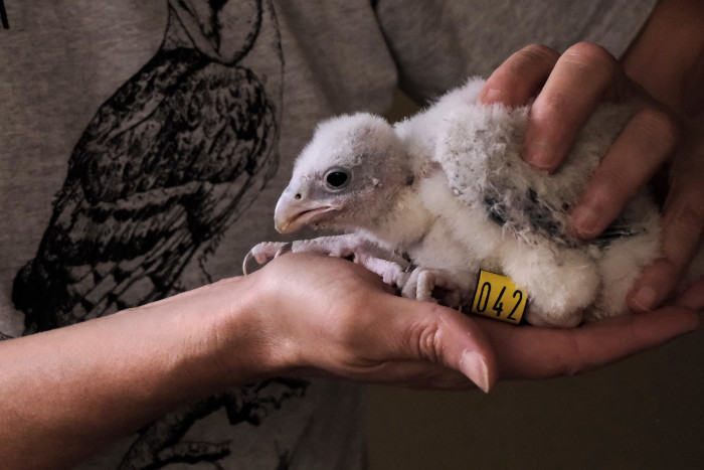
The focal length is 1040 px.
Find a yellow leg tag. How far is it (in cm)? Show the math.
Location: (499, 298)
Endpoints: (477, 284), (522, 313)
Span in pixels = sqrt((522 - 477)^2 + (313 - 284)^2) = 54 px
True span ≈ 2.1 cm
Distance = focal length * true span / span in pixels = 1040 * 2.1 / 54 = 40.4 cm
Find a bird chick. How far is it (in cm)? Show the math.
Location: (470, 206)
Endpoints: (295, 170), (699, 258)
Span in pixels = sqrt((699 - 295)^2 + (258 - 170)^2) = 413 px
True span ≈ 16.2 cm
Distance = focal length * true span / span in pixels = 1040 * 16.2 / 413 = 40.8 cm
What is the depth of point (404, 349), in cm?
35.7
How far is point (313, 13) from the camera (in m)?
0.502
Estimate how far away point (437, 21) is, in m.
0.516
